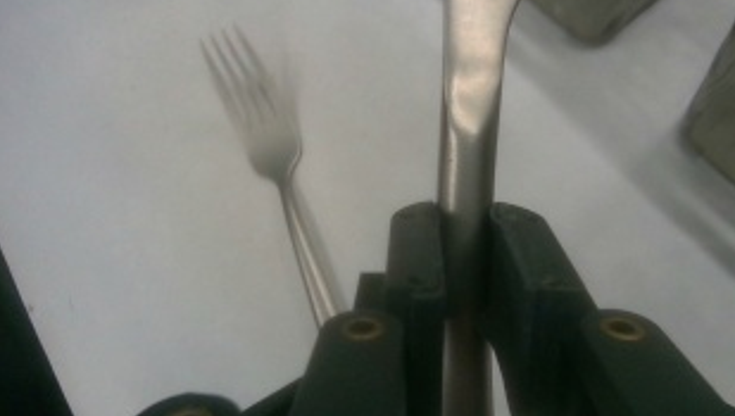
camera to the blade seen at (x=474, y=103) distance pls
(Unit: centimeters) Leave out the unit.
8.4
Please tell me the depth of the spot at pixel (x=46, y=338) as seen from the camera. (Unit: centimeters) Leave out the unit.
22.6
What's the z-distance of the spot at pixel (x=13, y=269) from the camera (centimeters)? Leave out the unit.
24.3
The spot at pixel (x=455, y=267) is how far from the camera (centimeters)? Leave out the unit.
8.8
How much farther than the spot at pixel (x=241, y=246) is the spot at pixel (x=179, y=36) from the camera (centimeters)? Leave out the unit.
4.5
Is the spot at pixel (x=284, y=281) nearer than 42 cm to the camera or not? Reply YES or NO.
YES
